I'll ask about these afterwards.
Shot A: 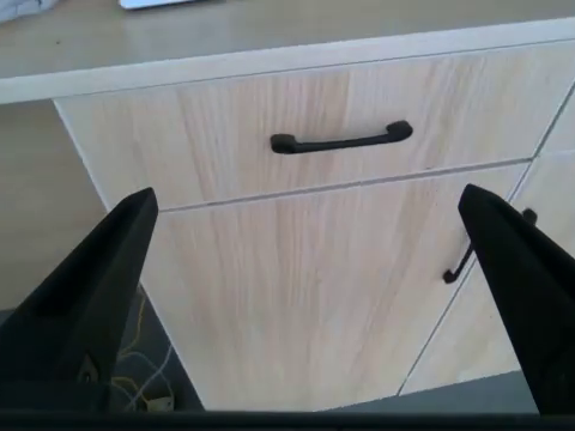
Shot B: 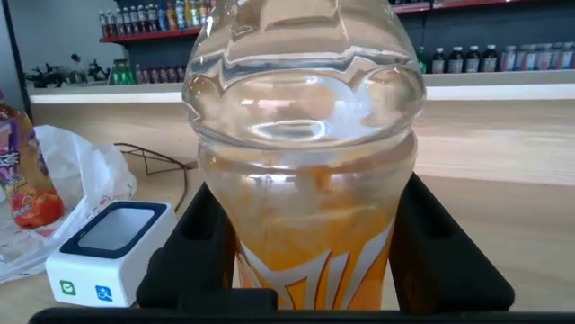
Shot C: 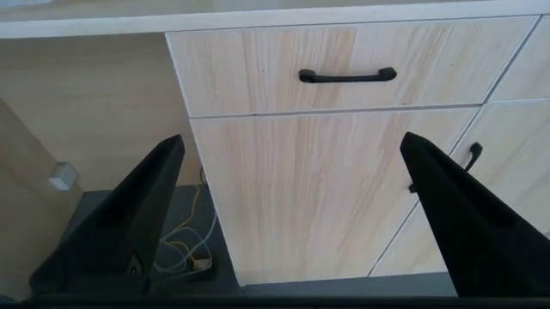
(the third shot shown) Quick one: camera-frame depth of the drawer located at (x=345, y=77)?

Looks like 38 cm.

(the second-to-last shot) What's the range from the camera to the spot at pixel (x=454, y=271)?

Close to 7 cm.

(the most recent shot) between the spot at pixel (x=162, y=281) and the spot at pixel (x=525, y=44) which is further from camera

The more distant is the spot at pixel (x=162, y=281).

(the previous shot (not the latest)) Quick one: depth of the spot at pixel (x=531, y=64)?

Around 144 cm.

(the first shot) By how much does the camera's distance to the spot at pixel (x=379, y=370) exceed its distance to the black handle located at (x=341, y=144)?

The spot at pixel (x=379, y=370) is 57 cm farther back.

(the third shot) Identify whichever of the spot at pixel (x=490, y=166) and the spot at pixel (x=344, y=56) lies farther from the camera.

The spot at pixel (x=490, y=166), it's more distant.

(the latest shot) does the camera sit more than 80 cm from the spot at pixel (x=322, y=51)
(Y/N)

N

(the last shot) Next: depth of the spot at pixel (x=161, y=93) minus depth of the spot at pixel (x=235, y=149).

by 43 cm

